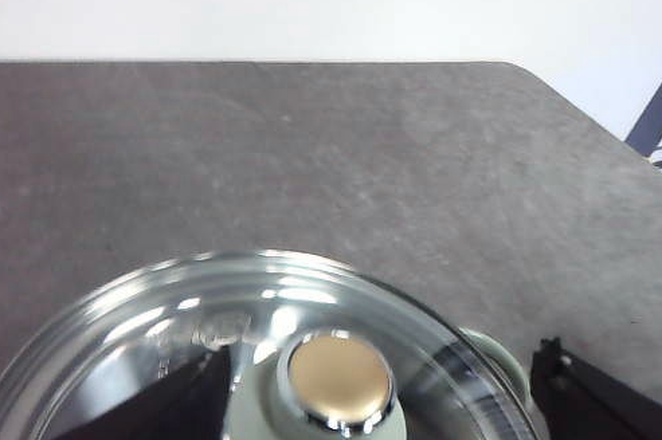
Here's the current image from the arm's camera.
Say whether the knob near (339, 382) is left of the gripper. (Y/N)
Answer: Y.
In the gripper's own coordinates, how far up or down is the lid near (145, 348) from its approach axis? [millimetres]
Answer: Move 83 millimetres down.
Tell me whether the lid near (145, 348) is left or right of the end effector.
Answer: From what I can see, left.
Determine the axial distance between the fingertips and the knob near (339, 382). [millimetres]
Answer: 76 millimetres.
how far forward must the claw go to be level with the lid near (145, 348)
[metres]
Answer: The lid near (145, 348): 0.147 metres.
